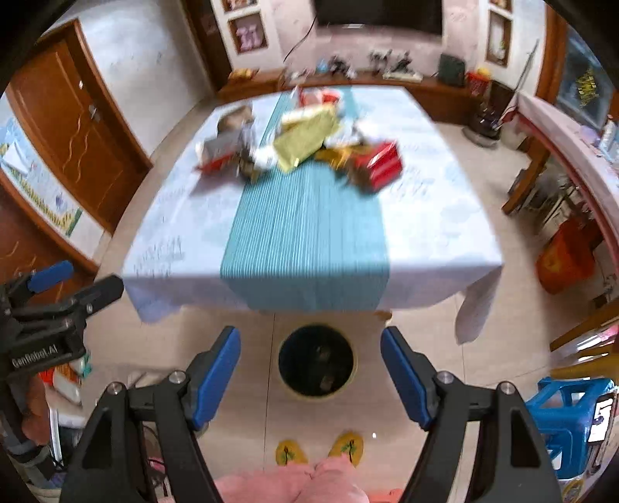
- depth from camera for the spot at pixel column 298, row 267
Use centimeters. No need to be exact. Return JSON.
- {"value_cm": 30}
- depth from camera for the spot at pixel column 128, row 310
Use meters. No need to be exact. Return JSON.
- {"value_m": 1.06}
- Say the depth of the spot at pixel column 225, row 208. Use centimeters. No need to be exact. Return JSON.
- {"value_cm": 37}
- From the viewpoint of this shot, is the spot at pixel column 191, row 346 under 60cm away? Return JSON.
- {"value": false}
